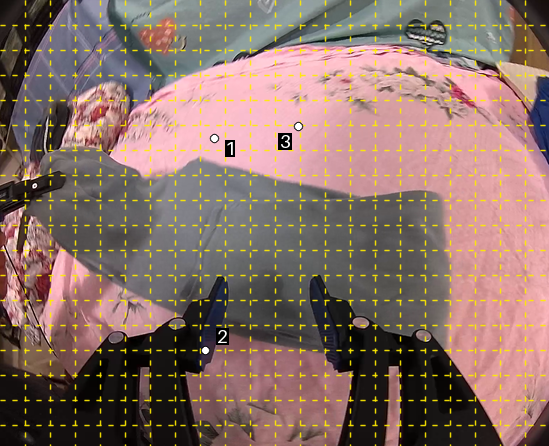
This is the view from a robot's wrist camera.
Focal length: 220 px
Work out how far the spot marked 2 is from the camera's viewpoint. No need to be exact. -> 3 inches
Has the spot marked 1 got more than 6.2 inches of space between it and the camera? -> Yes
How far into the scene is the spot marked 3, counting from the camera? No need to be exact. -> 11 inches
